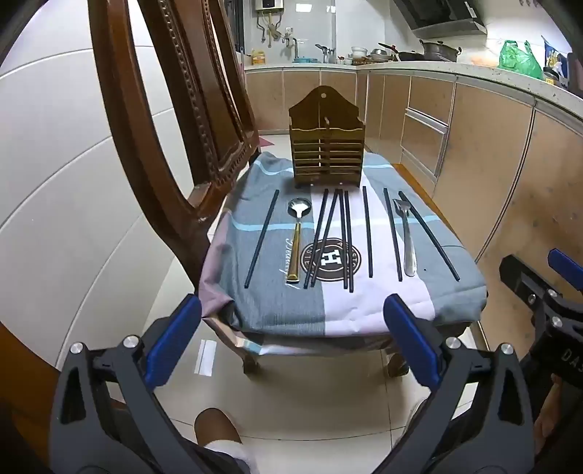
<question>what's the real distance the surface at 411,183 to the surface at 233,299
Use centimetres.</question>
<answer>46.2 cm</answer>
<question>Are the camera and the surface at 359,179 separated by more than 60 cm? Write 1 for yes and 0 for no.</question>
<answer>0</answer>
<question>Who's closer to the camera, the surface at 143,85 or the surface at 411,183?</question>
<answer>the surface at 143,85</answer>
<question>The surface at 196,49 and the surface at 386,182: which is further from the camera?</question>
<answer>the surface at 386,182</answer>
